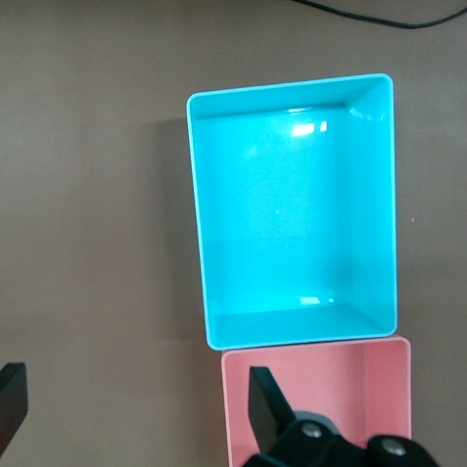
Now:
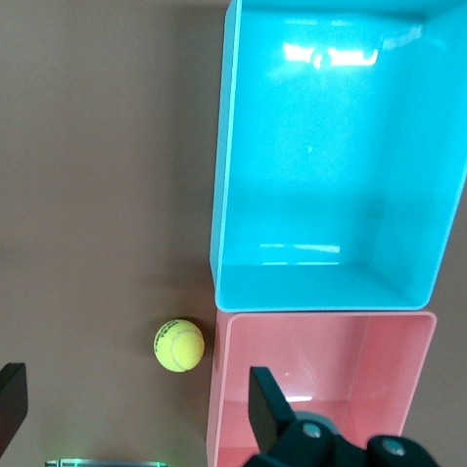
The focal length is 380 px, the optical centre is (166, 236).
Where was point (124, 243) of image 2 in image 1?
[135, 304]
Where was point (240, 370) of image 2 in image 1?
hidden
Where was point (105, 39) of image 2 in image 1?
[105, 152]
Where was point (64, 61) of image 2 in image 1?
[77, 171]
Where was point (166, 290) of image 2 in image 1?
[175, 342]
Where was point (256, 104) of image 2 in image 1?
[226, 182]
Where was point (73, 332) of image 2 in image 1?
[100, 387]
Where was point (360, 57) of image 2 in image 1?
[302, 138]
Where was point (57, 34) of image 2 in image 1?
[71, 154]
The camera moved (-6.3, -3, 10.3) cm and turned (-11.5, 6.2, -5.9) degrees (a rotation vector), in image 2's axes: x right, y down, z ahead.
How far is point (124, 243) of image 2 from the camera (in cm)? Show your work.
Same point in image 1: (135, 304)
Lens distortion: small
Without the rotation = (135, 304) rotated by (11.5, -6.2, 5.9) degrees = (91, 222)
Disparity in x = 91 - 124 = -33 px
Pixels from centre = 91 - 166 = -75 px
Depth = (focal length × move right - pixels from centre × move ahead) / disparity = (380 × (-6.3) - (-75) × 10.3) / (-33) = (-2394 - (-772.5)) / (-33) = -1621.5 / (-33) = 49.1 cm
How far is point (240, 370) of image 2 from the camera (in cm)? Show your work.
Same point in image 1: hidden, so can't triangulate
Depth ≈ 55.7 cm
